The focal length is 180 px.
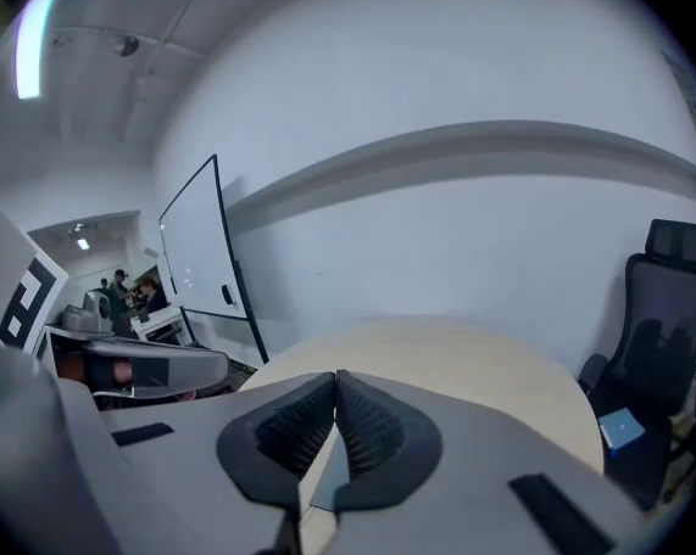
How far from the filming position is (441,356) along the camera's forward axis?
57.9 cm

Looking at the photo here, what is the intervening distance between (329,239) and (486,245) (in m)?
0.77

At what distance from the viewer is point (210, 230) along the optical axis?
2.956ft

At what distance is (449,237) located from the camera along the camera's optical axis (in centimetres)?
77.0

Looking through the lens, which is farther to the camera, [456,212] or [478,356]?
[456,212]

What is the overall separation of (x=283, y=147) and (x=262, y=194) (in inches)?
11.94

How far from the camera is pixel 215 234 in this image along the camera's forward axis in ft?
2.92

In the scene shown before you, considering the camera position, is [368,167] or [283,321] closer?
[368,167]

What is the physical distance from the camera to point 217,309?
3.495ft

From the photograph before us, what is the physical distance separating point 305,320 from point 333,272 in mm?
422

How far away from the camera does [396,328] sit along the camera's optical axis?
82.4 cm

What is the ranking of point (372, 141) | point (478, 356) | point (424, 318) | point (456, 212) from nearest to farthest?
point (478, 356) < point (372, 141) < point (456, 212) < point (424, 318)

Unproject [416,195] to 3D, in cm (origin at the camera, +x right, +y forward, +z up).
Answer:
(31.1, 77.3, 36.9)

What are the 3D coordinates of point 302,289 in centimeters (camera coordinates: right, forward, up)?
(-28.6, 114.3, -7.4)

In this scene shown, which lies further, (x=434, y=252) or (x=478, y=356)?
(x=434, y=252)

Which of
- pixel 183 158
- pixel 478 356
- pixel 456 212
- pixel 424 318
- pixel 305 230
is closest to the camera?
pixel 478 356

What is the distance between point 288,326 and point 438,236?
1.12 meters

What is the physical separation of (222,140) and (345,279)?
4.142 ft

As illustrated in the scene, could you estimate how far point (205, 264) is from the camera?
1007 mm

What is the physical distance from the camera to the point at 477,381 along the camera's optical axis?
0.43 metres

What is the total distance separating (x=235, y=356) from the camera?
1762mm

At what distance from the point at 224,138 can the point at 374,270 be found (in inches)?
51.65

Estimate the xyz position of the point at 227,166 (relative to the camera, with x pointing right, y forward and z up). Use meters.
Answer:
(-0.769, 0.943, 0.729)
